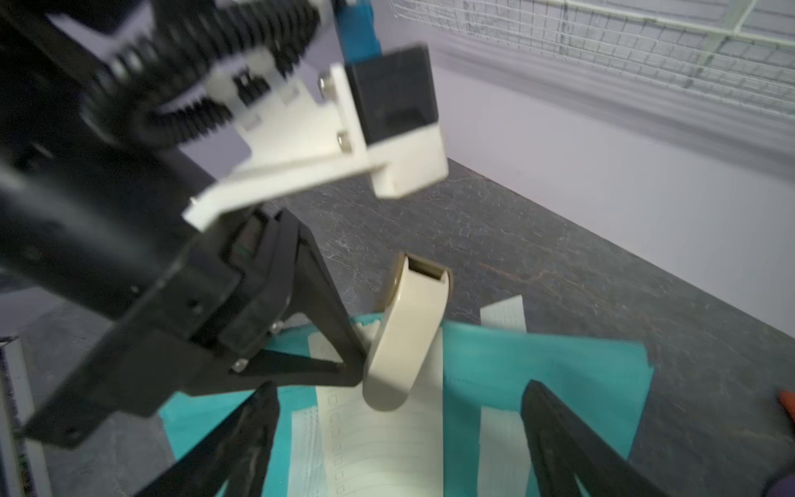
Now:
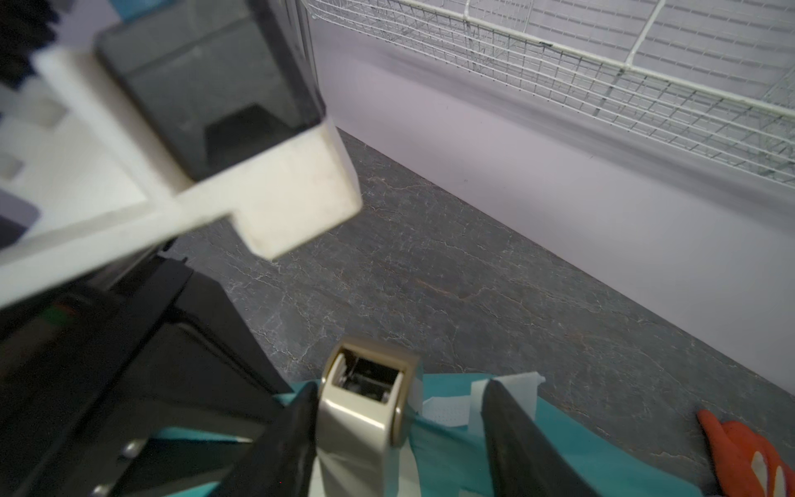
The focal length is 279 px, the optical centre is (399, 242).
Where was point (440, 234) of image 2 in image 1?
[496, 222]
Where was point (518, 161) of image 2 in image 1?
[579, 149]
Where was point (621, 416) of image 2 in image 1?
[697, 394]
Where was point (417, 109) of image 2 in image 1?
[475, 103]
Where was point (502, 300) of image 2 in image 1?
[564, 283]
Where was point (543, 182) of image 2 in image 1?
[605, 168]
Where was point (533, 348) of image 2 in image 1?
[599, 327]
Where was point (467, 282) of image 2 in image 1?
[527, 265]
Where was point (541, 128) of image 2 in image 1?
[607, 115]
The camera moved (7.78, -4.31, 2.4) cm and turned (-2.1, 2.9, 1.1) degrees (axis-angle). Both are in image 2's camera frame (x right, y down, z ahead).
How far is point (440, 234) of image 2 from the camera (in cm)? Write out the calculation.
Same point in image 1: (496, 222)
Lens distortion: small
Corrected for the turn = (496, 222) rotated by (2.1, -2.9, -1.1) degrees = (480, 210)
Parallax in x = 480 - 440 = 40 px
Pixels from centre = 480 - 399 = 81 px
Depth = (focal length * move right - pixels from centre * move ahead) / parallax = (279 * 7.78 - 81 * 2.4) / 40 = (2170.62 - 194.4) / 40 = 1976.22 / 40 = 49.4 cm
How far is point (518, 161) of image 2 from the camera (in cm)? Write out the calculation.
Same point in image 1: (579, 149)
Lens distortion: small
Corrected for the turn = (579, 149) rotated by (2.1, -2.9, -1.1) degrees = (560, 137)
Parallax in x = 560 - 518 = 42 px
Pixels from centre = 560 - 399 = 161 px
Depth = (focal length * move right - pixels from centre * move ahead) / parallax = (279 * 7.78 - 161 * 2.4) / 42 = (2170.62 - 386.4) / 42 = 1784.22 / 42 = 42.5 cm
